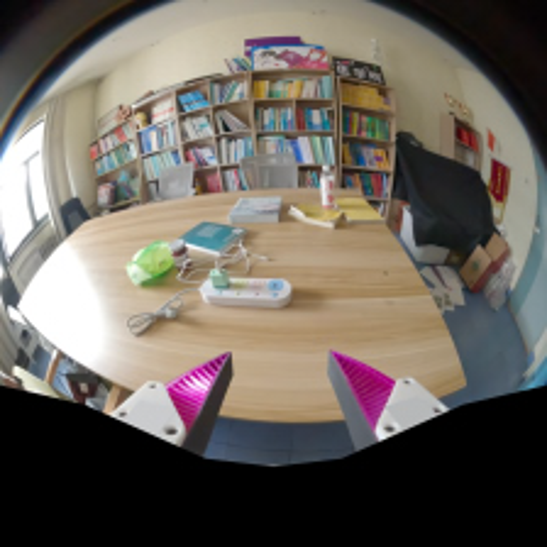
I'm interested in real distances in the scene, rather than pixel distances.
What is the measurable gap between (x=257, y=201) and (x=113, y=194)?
8.204 ft

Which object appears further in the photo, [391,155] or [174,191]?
[174,191]

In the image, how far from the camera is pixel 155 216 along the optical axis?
43.31 inches

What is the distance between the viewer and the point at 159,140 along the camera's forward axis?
1.795 metres

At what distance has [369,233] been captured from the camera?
76.2 cm

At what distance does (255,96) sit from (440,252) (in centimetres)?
240.0

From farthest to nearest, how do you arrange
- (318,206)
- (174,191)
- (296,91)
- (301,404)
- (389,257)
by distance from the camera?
1. (174,191)
2. (296,91)
3. (318,206)
4. (389,257)
5. (301,404)

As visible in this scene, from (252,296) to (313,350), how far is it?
0.619 ft

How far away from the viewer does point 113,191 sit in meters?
2.088

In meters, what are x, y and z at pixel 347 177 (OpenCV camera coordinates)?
(0.781, -1.015, 2.000)

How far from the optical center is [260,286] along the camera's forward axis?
1.709 feet

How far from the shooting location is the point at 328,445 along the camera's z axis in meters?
0.813

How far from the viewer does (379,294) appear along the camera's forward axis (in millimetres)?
513

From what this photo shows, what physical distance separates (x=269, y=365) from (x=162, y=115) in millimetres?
2585

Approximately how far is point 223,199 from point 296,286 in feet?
2.772

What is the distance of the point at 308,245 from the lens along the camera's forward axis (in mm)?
713

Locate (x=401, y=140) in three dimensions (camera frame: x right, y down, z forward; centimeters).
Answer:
(133.6, -138.9, 158.9)

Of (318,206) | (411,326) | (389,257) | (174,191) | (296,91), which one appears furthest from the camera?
(174,191)

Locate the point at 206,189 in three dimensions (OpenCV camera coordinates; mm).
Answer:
(-755, -938, 2177)

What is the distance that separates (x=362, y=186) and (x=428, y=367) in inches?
85.10

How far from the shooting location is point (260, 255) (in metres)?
0.683
